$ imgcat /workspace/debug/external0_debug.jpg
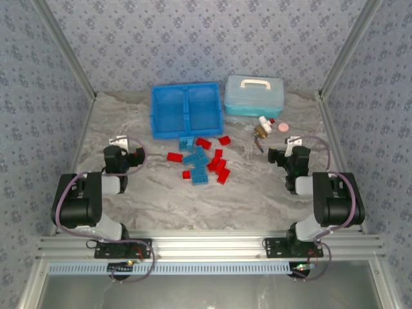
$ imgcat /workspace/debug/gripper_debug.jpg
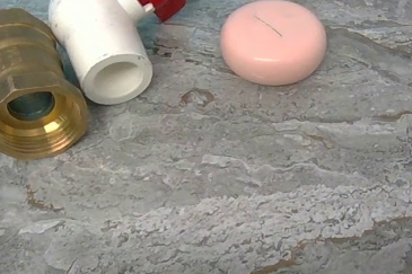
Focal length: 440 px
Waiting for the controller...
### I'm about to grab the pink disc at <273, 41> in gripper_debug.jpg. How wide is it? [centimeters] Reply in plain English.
It's about 4.8 cm across.

